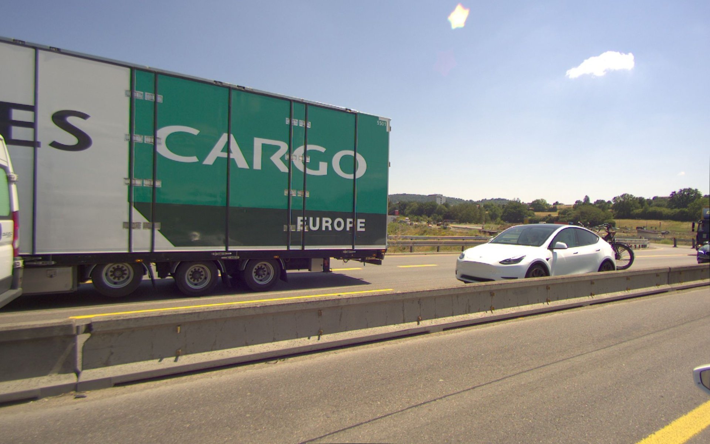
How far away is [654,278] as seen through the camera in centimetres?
906

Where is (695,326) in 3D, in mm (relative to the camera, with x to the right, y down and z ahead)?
(5249, 1518, 5653)

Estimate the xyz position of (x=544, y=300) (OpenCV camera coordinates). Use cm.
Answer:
(334, 131, 653)

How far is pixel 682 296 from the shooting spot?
8.09m

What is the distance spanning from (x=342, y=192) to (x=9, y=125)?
583 centimetres

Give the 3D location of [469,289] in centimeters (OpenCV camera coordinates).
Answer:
(172, 96, 558)

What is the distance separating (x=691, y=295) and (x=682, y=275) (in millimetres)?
2485

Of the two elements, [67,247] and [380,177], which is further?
[380,177]

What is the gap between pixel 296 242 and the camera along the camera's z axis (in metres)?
8.11

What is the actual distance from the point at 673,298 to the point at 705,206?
27049 millimetres

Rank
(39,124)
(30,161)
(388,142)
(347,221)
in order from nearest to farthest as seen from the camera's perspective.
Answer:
(30,161) < (39,124) < (347,221) < (388,142)

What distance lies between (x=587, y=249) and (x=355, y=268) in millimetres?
6374

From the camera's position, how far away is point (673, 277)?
31.8 feet

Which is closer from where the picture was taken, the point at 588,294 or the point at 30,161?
the point at 30,161

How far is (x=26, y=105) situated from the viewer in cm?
566

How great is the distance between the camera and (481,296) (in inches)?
227

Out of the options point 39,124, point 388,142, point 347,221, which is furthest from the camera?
point 388,142

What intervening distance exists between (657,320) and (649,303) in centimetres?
156

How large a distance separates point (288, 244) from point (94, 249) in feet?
11.5

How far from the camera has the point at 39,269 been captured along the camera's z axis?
5.00m

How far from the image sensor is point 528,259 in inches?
306

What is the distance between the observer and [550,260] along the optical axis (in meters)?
8.14

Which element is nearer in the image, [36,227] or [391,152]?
[36,227]
